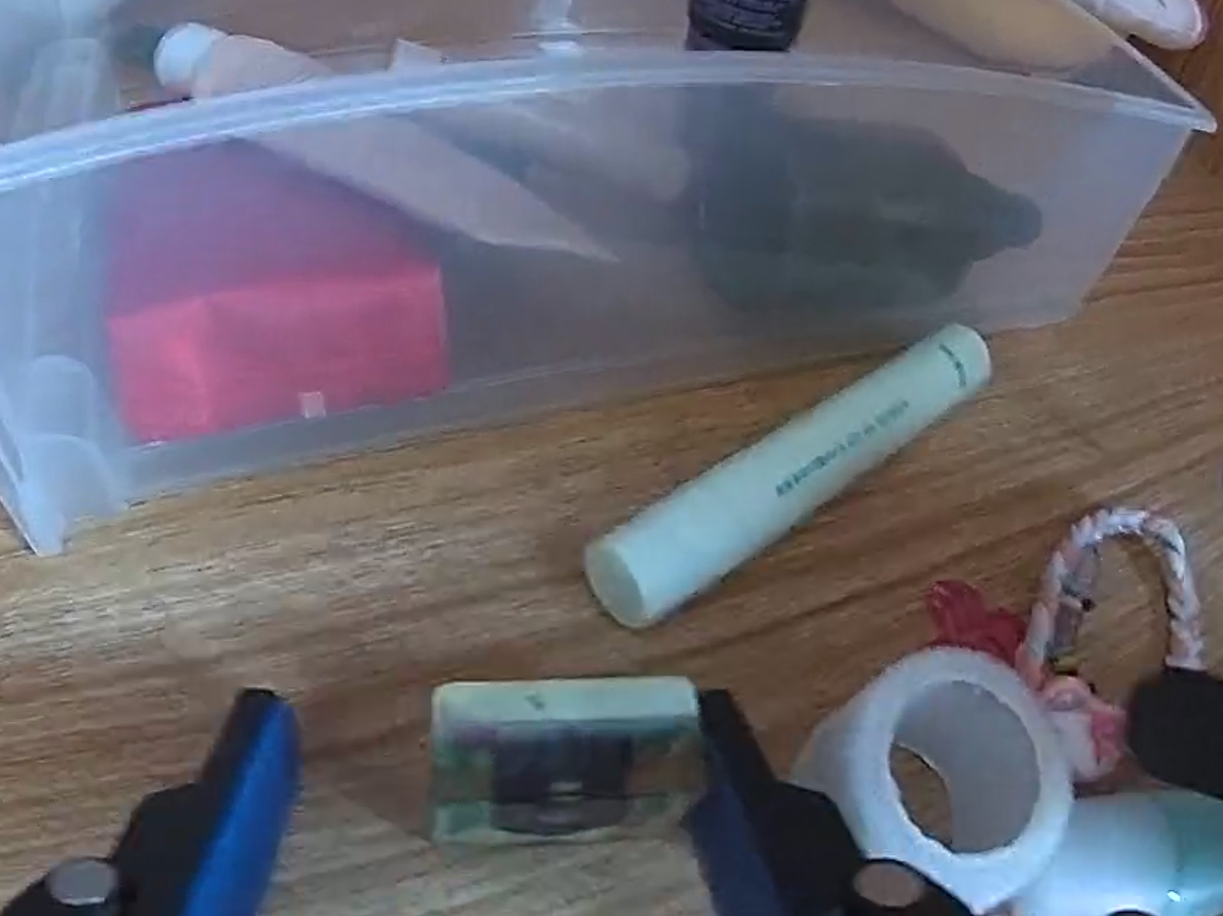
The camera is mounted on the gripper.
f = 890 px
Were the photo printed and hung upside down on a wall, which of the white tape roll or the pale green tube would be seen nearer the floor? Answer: the pale green tube
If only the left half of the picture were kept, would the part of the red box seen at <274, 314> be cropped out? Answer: no
